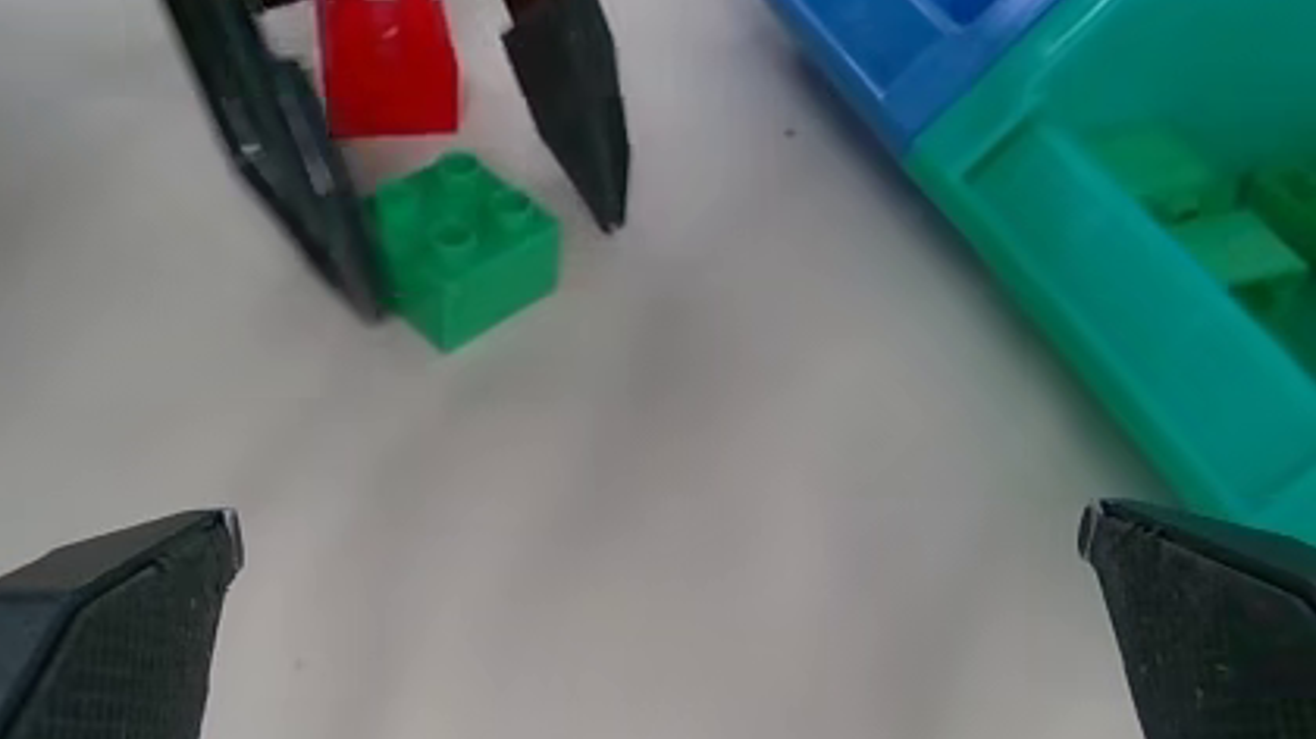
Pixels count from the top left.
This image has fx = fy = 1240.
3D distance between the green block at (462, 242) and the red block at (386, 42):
6 cm.
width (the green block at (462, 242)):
3 cm.
